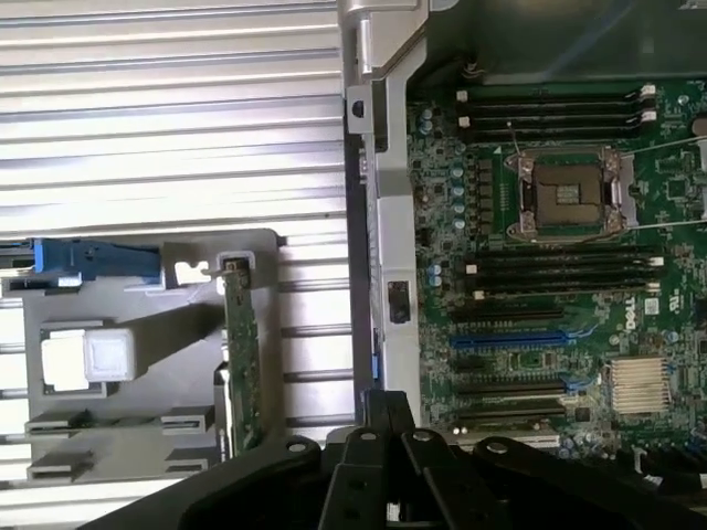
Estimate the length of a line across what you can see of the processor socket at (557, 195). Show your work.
Actual size ≈ 8.0 cm
Edge pixels: (519, 196), (620, 194)
Size in pixels = sqrt((620 - 519)^2 + (196 - 194)^2) = 101 px
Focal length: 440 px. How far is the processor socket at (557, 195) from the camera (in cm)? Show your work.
Depth = focal length * actual size / size in pixels = 440 * 8.0 / 101 = 34.9 cm
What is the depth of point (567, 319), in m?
0.35
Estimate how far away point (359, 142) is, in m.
0.35
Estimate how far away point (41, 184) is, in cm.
37.5
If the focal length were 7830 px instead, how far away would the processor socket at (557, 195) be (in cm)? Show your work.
Depth = focal length * actual size / size in pixels = 7830 * 8.0 / 101 = 620.2 cm
